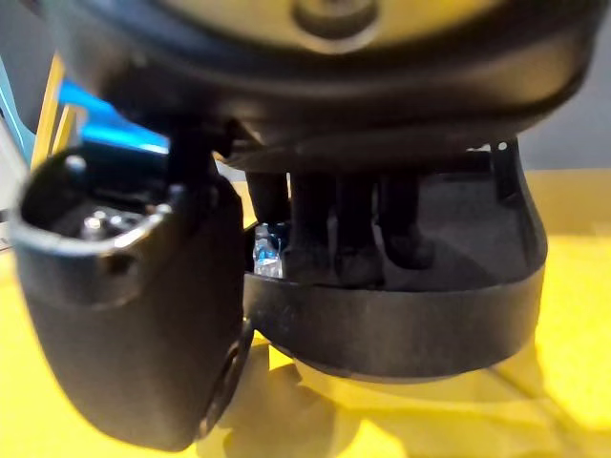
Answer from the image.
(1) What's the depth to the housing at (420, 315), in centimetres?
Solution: 8.5 centimetres.
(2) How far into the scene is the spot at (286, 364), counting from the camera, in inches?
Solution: 4.6 inches.
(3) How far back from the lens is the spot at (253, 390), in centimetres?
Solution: 11.0 centimetres.
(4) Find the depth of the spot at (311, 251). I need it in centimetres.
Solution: 10.8 centimetres.
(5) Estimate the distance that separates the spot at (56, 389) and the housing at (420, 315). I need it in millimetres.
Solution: 163 millimetres.
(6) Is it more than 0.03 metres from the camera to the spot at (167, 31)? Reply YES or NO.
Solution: YES.
